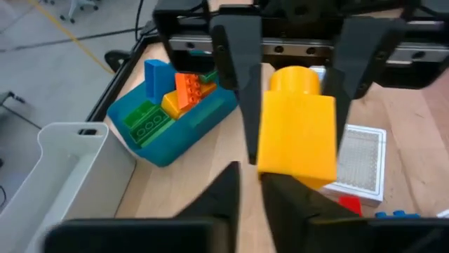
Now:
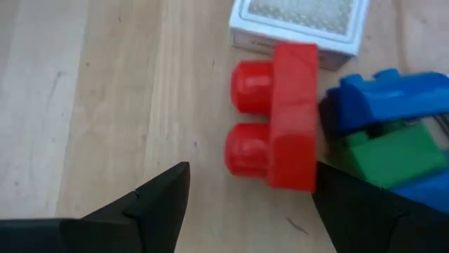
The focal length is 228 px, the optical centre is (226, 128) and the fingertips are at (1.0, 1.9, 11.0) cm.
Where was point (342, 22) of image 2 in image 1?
[372, 184]
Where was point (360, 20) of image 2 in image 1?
[381, 184]
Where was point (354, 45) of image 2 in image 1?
[380, 196]
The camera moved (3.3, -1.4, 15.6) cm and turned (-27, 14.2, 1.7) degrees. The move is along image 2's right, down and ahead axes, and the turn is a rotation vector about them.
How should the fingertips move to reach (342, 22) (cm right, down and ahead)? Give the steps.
Match in image 1: (372, 184)
Lens distortion: small
Without the rotation = (372, 184) rotated by (27, -14.2, -1.7) degrees = (301, 71)
Disparity in y = 71 − 22 = 49 px
Pixels from centre = 71 − 128 = -57 px
Depth = (focal length × move down − pixels from centre × move ahead) / disparity = (228 × (-1.4) − (-57) × 15.6) / 49 = (-319.2 − (-889.2)) / 49 = 570 / 49 = 11.6 cm
Right of the camera = (x − centre x) × depth / focal length = (342 − 226) × 11.6 / 228 = 5.9 cm
Down from the camera = (y − centre y) × depth / focal length = (22 − 128) × 11.6 / 228 = -5.4 cm
Offset = (right, down, depth) − fingertips = (5.9, -5.4, 11.6) − (1.0, 1.9, 11.0) = (4.9, -7.3, 0.6) cm
Between the fingers? no
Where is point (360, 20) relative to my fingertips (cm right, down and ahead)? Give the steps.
Match in image 1: (381, 184)
Lens distortion: small
Without the rotation = (381, 184) rotated by (27, -14.2, -1.7) degrees = (309, 70)
Disparity in x = 309 − 360 = -51 px
Pixels from centre = 309 − 226 = 83 px
Depth = (focal length × move right − pixels from centre × move ahead) / disparity = (228 × 3.3 − 83 × 15.6) / (-51) = (752.4 − 1294.8) / (-51) = -542.4 / (-51) = 10.6 cm
Right of the camera = (x − centre x) × depth / focal length = (360 − 226) × 10.6 / 228 = 6.2 cm
Down from the camera = (y − centre y) × depth / focal length = (20 − 128) × 10.6 / 228 = -5.0 cm
Offset = (right, down, depth) − fingertips = (6.2, -5.0, 10.6) − (1.0, 1.9, 11.0) = (5.2, -6.9, -0.4) cm
Between the fingers? no
